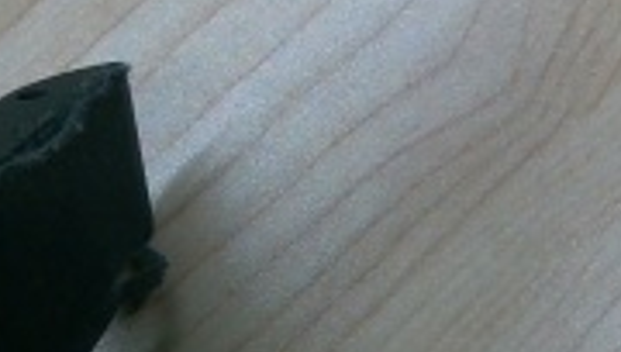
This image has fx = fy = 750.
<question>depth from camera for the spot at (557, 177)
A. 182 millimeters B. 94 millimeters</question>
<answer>B</answer>
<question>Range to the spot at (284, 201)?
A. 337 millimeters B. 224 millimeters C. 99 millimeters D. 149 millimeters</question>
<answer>C</answer>
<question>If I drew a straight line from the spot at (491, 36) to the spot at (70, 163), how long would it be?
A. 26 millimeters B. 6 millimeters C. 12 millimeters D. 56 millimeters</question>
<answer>D</answer>
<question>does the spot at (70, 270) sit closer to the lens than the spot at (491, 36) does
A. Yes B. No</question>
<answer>A</answer>
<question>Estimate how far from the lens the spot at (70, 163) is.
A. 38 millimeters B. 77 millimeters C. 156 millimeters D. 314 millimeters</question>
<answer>B</answer>
